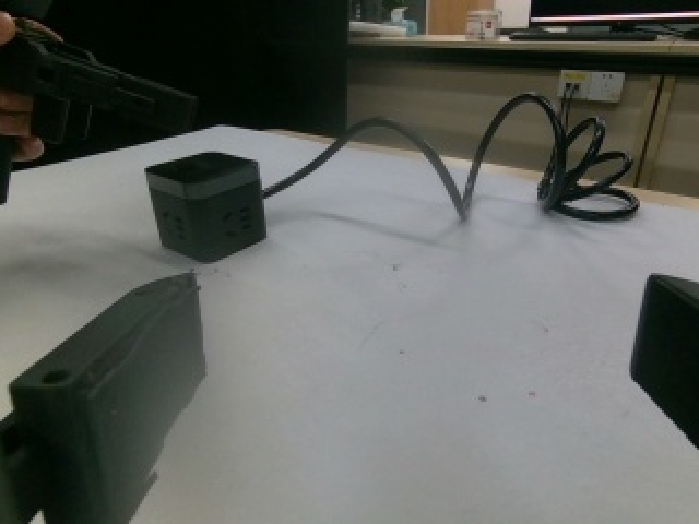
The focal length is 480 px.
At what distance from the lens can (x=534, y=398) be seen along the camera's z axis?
0.648 feet

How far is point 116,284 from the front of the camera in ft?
0.994

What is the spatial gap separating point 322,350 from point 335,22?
4.480 ft

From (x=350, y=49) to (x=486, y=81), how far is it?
1.776 ft

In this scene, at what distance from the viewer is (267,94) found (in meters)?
1.310

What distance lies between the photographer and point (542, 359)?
0.721 ft

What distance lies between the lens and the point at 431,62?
1581mm

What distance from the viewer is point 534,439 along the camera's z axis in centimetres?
17.9

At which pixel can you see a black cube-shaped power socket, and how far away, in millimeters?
[208,204], 306 millimeters

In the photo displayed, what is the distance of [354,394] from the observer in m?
0.207

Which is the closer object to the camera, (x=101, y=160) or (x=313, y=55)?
(x=101, y=160)

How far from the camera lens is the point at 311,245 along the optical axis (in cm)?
34.1

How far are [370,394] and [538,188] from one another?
28.1 centimetres

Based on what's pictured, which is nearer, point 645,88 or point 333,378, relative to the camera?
point 333,378

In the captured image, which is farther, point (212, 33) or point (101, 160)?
point (212, 33)

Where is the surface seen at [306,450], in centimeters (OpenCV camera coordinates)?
(-1.6, 7.2, 18.1)

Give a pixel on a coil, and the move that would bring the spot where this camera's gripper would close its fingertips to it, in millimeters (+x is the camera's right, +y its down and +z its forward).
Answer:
[582,164], offset (176, -86, 265)

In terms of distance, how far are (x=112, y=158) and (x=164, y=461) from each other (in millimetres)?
496

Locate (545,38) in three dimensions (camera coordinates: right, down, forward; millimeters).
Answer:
(603, -690, 1425)
